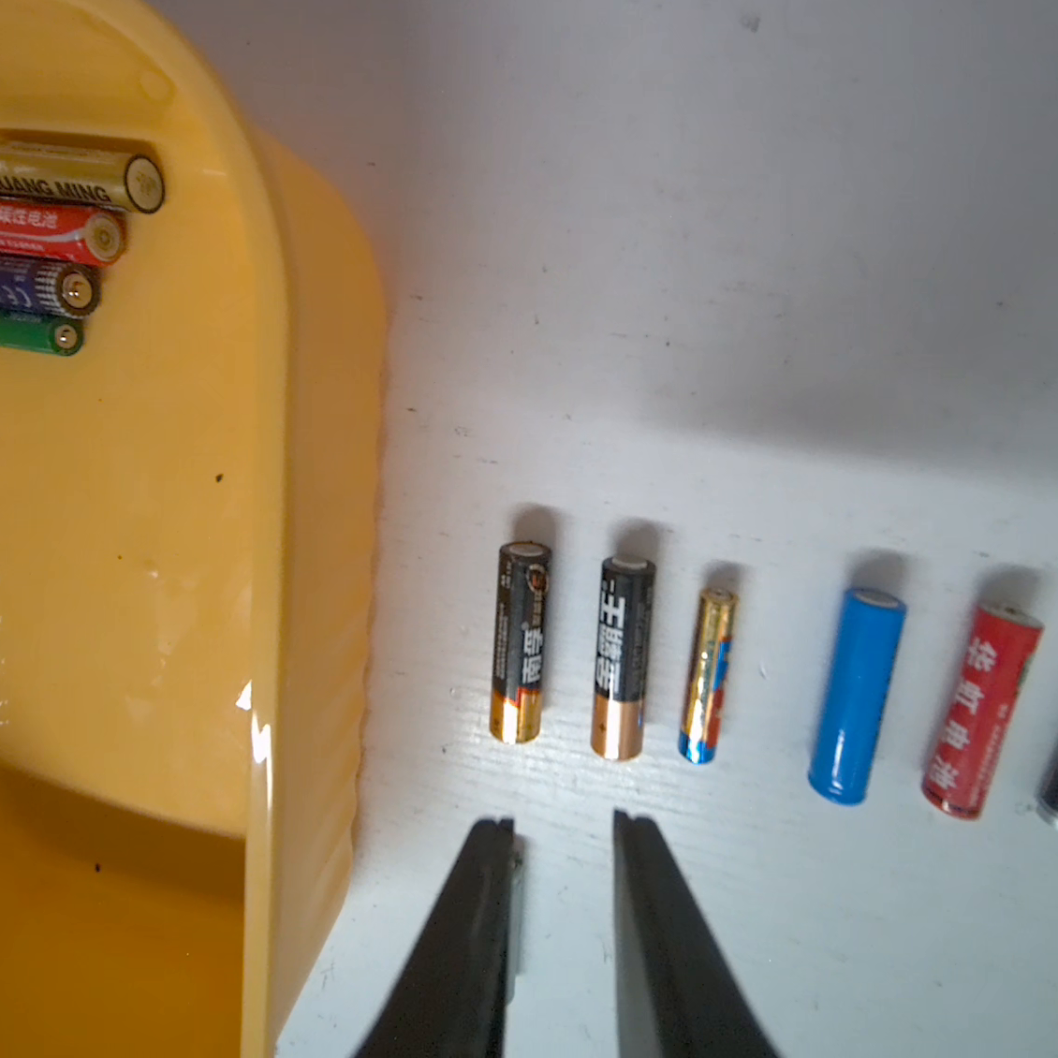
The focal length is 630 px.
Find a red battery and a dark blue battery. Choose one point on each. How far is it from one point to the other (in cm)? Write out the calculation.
Red battery: pixel (1006, 634), depth ≈ 14.1 cm
Dark blue battery: pixel (868, 639), depth ≈ 14.7 cm
Difference in the image plane ≈ 2.8 cm
Depth difference = 14.7 − 14.1 = 0.6 cm
Straight-line distance = √(difference in the image plane² + depth difference²) = √(2.8² + 0.6²) = 2.9 cm
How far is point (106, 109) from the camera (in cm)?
16.1
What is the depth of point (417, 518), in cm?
17.3
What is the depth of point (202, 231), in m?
0.17
